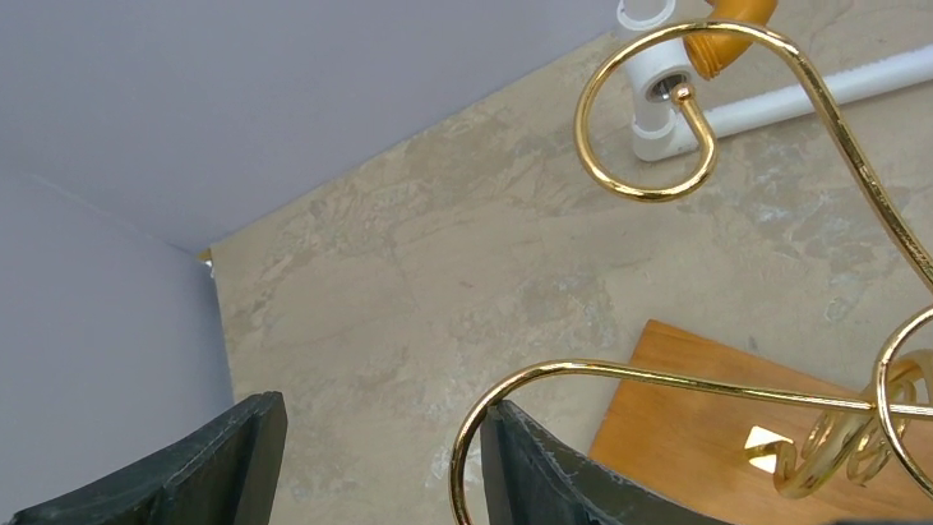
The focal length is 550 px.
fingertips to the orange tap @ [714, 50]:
168 mm
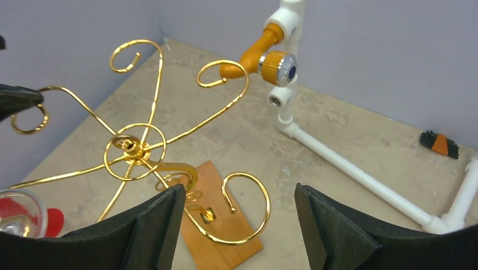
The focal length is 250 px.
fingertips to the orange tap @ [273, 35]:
240 mm
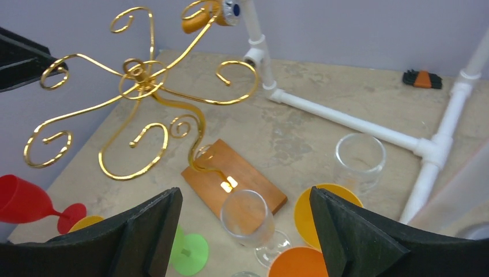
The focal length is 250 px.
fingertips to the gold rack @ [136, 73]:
198 mm
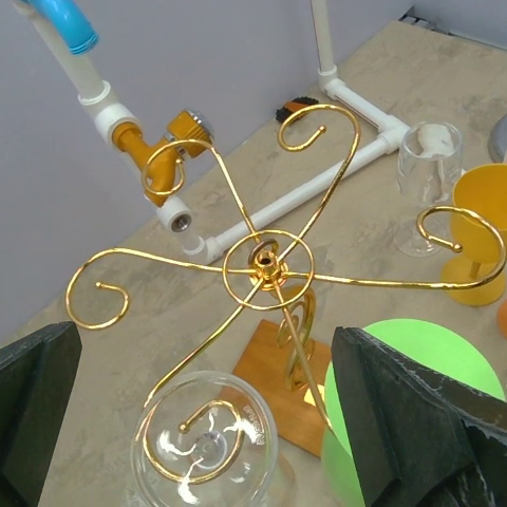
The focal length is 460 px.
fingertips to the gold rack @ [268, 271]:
130 mm
